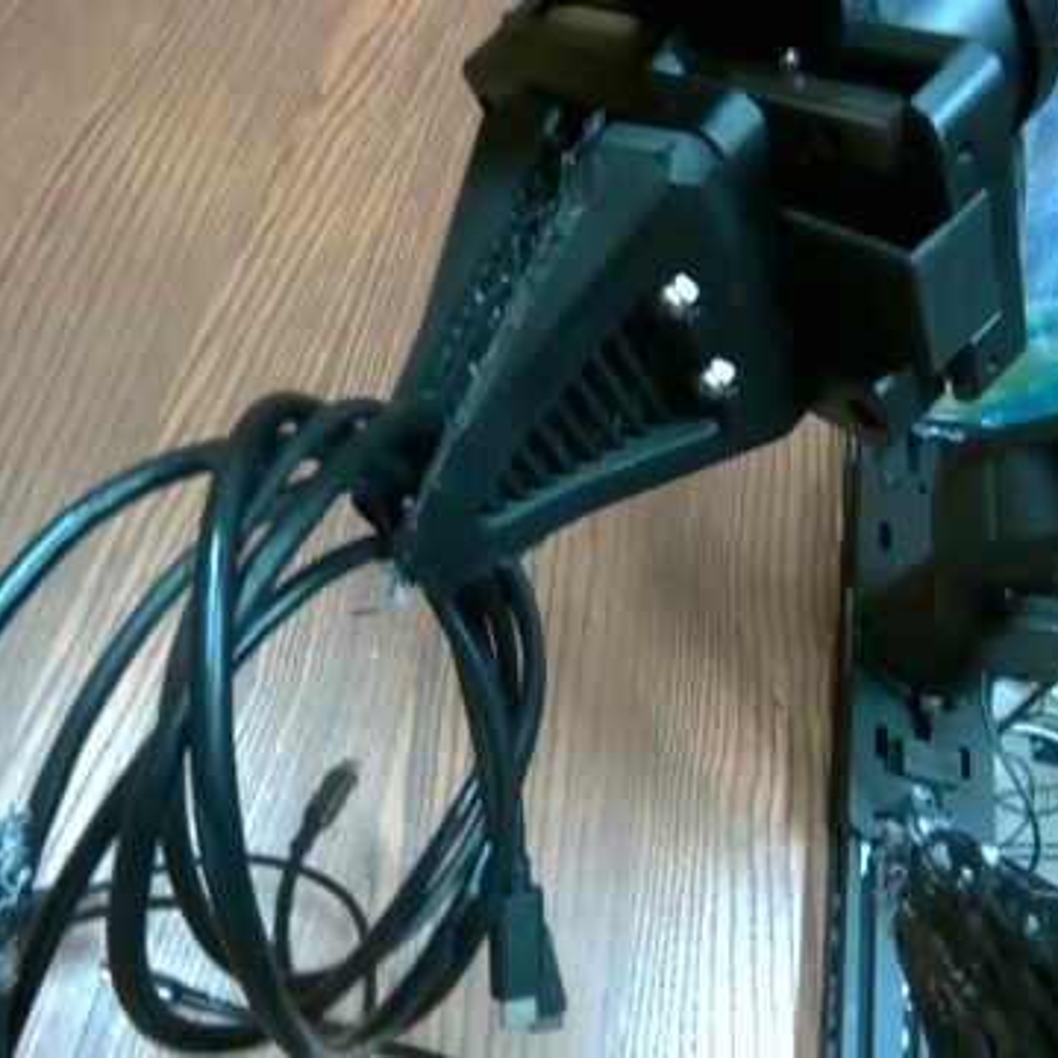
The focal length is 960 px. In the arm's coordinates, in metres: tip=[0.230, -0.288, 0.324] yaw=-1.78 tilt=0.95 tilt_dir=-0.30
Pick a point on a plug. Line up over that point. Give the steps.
Plug: at (527, 974)
Going straight down, the gripper lands at: (359, 997)
Offset right in the picture ~ 0.027 m
Offset up in the picture ~ -0.003 m
Picture right, in the arm's axes = (cos(yaw), sin(yaw)) = (cos(-1.78), sin(-1.78)) = (-0.208, -0.978)
Picture up, in the arm's axes = (-sin(yaw), cos(yaw)) = (0.978, -0.208)
Move = offset right * picture right + offset up * picture up = 0.027 * (-0.208, -0.978) + (-0.003) * (0.978, -0.208) = (-0.009, -0.026) m
Target = tip + move = (0.230, -0.288) + (-0.009, -0.026) = (0.221, -0.314) m
Length of the move = sqrt((-0.009)**2 + (-0.026)**2) = 0.028 m
Lined up before moving (within 0.02 m)? 0.028 >= 0.02, so no
